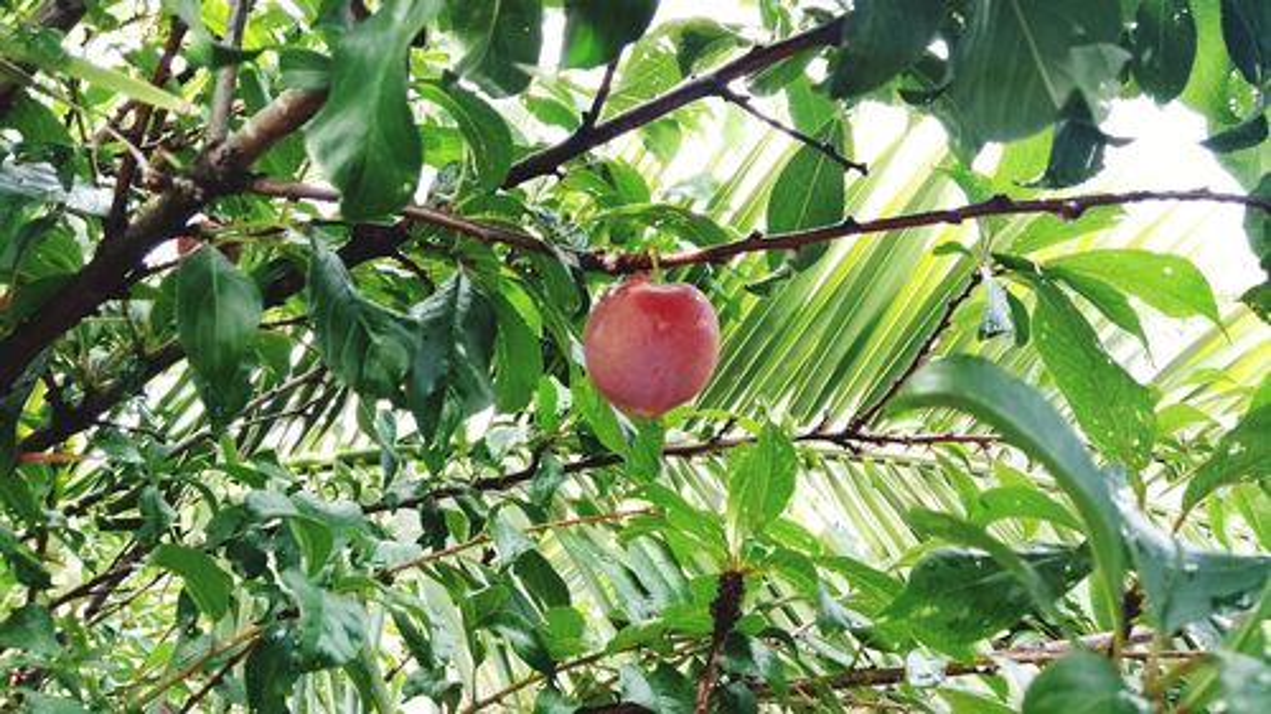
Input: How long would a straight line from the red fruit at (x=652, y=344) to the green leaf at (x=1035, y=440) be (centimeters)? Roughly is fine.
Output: Best guess: 27 centimeters.
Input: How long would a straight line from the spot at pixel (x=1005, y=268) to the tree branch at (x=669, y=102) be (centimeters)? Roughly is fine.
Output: Best guess: 14 centimeters.
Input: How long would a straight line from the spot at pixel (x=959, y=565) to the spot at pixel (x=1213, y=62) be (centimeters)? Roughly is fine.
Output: Best guess: 19 centimeters.
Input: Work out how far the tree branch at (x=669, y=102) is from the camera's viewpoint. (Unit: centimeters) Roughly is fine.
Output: Its depth is about 58 centimeters.
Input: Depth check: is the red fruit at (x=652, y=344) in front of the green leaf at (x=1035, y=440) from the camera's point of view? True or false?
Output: False
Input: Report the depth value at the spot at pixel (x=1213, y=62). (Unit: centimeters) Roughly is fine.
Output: That's 62 centimeters.
